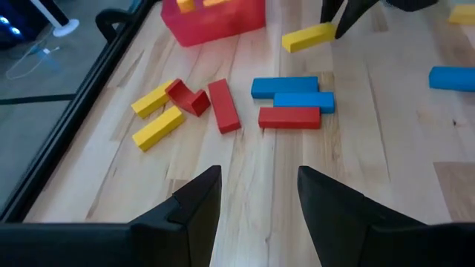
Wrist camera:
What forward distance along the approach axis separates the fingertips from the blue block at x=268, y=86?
For the fingertips to be even with the blue block at x=268, y=86, the arm must advance 0.24 meters.

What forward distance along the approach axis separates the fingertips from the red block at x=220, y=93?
For the fingertips to be even with the red block at x=220, y=93, the arm must advance 0.25 meters.

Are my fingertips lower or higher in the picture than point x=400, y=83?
The fingertips are lower in the picture.

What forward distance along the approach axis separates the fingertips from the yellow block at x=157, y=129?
For the fingertips to be even with the yellow block at x=157, y=129, the arm must advance 0.22 meters.

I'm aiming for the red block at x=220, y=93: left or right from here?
To line up with the red block at x=220, y=93, the gripper must shift left.

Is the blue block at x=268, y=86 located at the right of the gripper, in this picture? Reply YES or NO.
YES

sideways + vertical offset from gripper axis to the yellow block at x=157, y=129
The alignment correction needed for the yellow block at x=157, y=129 in the gripper frame is 0.13 meters left and 0.05 meters down.

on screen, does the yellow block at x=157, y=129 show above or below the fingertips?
The yellow block at x=157, y=129 appears above the fingertips in the photo.

